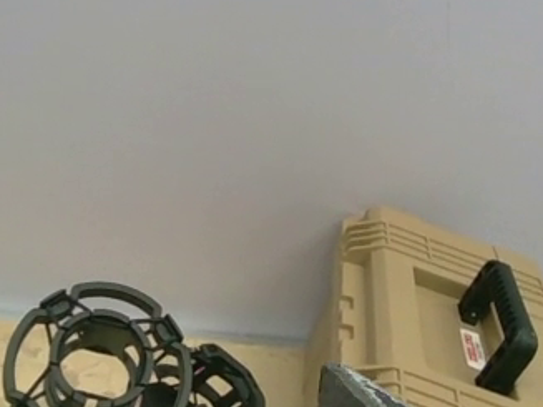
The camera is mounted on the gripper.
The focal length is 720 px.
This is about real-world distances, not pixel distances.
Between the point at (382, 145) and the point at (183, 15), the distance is 28cm.
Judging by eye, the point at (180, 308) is 87cm from the camera.
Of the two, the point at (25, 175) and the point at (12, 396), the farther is the point at (25, 175).
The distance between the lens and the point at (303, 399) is 84cm.
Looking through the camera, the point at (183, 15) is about 68cm away.
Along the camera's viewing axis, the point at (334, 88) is 77cm out.
